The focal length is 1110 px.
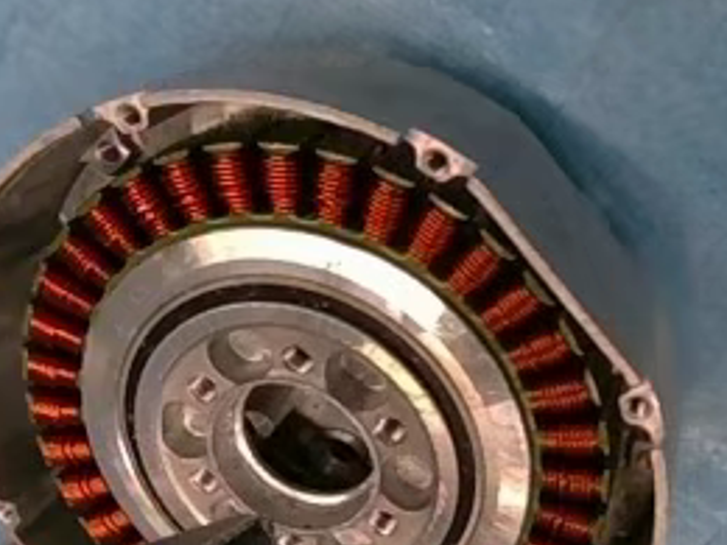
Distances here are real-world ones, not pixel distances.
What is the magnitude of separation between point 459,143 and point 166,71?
0.183 ft

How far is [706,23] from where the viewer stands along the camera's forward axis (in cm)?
12.6

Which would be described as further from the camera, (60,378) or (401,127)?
(60,378)

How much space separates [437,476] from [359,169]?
0.039 m

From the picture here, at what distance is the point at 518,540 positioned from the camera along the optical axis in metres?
0.132

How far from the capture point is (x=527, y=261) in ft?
0.381

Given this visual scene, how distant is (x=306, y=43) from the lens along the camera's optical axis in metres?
0.145

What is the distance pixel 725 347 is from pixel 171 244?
7.1 cm

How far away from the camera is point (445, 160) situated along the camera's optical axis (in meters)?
0.112

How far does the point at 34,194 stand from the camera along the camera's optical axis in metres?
0.135

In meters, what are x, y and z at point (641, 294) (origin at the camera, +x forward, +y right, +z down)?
(0.132, 0.034, 0.003)

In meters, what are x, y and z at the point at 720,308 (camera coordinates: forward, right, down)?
(0.139, 0.046, 0.005)

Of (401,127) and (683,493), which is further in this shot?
(683,493)

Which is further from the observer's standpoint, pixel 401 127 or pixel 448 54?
pixel 448 54

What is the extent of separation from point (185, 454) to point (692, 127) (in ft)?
0.245

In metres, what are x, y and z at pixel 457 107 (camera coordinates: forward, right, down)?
(0.122, 0.010, -0.018)

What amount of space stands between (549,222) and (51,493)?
82mm

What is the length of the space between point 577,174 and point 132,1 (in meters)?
0.061

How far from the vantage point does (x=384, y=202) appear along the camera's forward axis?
0.119 m

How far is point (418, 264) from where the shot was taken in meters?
0.121

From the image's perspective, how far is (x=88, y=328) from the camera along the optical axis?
0.142 meters
